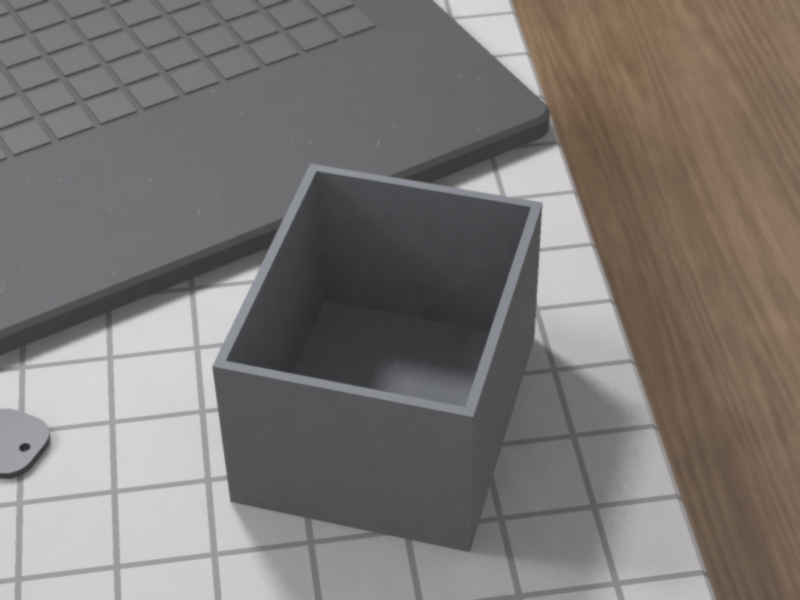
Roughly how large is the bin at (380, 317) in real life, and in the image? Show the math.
Physical span ≈ 12.0 cm
Edge pixels: (337, 524), (409, 180)
Apparent span = √((409 - 337)² + (524 - 180)²) = 351 px
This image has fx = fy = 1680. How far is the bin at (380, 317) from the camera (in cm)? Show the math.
Distance = focal length · physical span / apparent span = 1680 · 12.0 / 351 = 57.4 cm
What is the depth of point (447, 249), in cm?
59.1
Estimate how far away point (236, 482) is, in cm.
55.3
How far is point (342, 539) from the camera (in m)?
0.550
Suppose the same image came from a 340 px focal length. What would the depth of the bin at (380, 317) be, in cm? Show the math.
Distance = focal length · physical span / apparent span = 340 · 12.0 / 351 = 11.6 cm
